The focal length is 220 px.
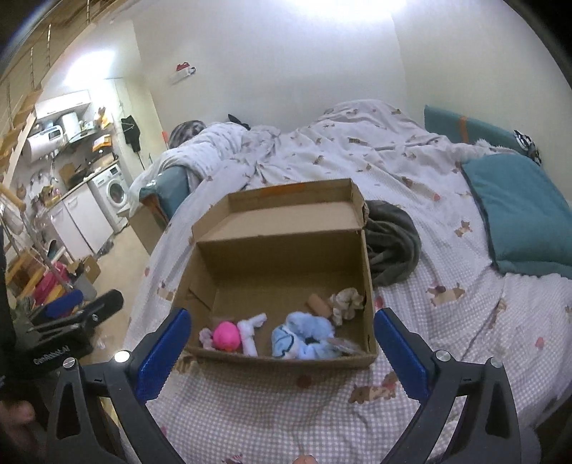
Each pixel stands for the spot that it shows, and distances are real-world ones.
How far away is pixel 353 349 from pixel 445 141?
975mm

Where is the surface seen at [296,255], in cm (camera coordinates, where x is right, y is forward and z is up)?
(2.0, 37.0, -1.3)

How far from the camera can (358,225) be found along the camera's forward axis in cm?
32.3

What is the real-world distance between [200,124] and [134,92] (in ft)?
9.45

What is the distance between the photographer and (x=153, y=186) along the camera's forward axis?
569mm

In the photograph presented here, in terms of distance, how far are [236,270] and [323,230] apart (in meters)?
0.20

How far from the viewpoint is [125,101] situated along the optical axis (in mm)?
2177

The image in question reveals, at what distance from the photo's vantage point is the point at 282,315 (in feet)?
1.18

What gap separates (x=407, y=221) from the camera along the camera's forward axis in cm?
38.3

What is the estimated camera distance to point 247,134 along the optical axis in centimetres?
132.4

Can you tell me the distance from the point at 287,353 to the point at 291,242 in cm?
16.8

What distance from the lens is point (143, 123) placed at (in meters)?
2.60

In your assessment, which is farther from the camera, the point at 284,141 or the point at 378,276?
the point at 284,141

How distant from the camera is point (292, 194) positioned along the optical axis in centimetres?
49.0

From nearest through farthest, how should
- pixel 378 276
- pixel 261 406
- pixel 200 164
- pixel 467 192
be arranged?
pixel 261 406 < pixel 378 276 < pixel 467 192 < pixel 200 164

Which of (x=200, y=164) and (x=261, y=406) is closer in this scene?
(x=261, y=406)

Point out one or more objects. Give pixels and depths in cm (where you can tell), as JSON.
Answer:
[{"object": "pink toy", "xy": [226, 334], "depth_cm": 31.1}, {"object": "cardboard box", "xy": [282, 286], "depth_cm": 40.0}, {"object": "blue plush", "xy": [304, 336]}, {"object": "white sock", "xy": [250, 332], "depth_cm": 33.0}]

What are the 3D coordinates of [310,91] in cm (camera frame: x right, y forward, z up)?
(19.9, 136.1, 119.4)
